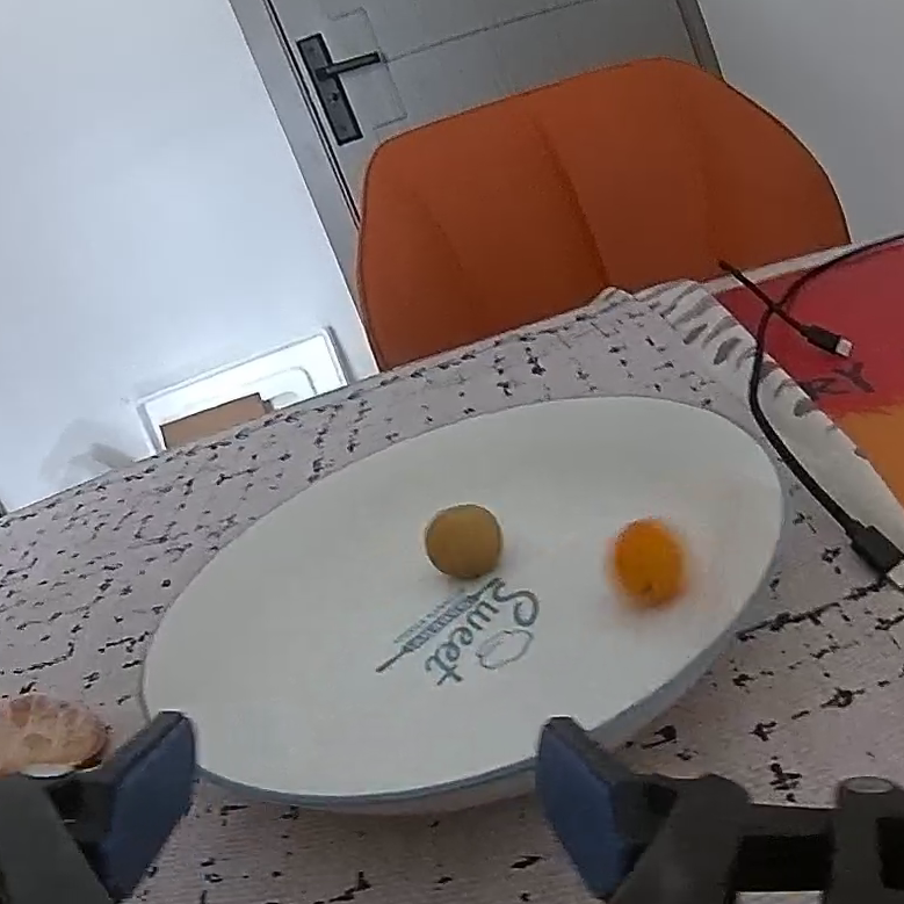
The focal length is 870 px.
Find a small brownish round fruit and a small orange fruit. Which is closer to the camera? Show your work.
Small brownish round fruit: pixel (462, 542), depth: about 30.0 cm
Small orange fruit: pixel (648, 559), depth: about 24.3 cm
Depths: 24.3 < 30.0
Answer: small orange fruit
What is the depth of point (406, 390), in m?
0.544
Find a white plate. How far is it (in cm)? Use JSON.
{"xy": [338, 710], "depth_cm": 26.8}
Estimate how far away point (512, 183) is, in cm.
78.5
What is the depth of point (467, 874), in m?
0.196
